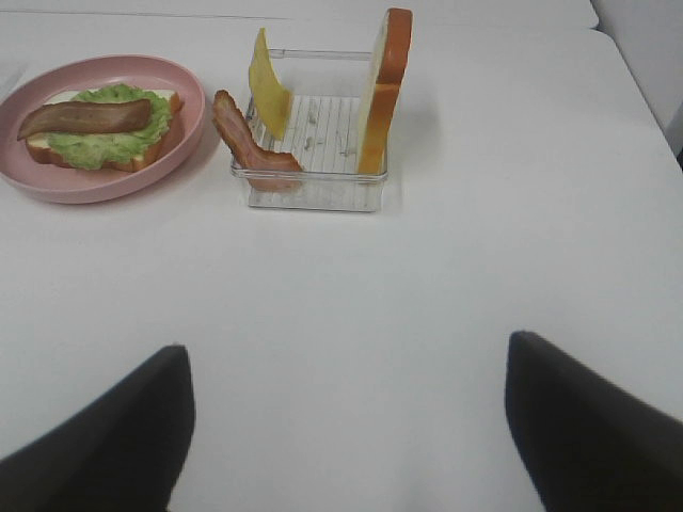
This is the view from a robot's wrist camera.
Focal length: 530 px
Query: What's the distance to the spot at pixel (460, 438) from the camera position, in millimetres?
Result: I'd estimate 345 millimetres.
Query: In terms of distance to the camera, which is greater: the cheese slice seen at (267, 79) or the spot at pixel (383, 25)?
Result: It would be the cheese slice seen at (267, 79).
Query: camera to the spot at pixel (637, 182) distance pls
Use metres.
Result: Depth: 0.495 metres.
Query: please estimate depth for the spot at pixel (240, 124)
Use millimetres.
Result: 457 millimetres or so.
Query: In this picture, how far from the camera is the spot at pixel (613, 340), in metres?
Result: 0.391 metres, roughly.
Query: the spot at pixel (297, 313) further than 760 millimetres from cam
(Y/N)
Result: N
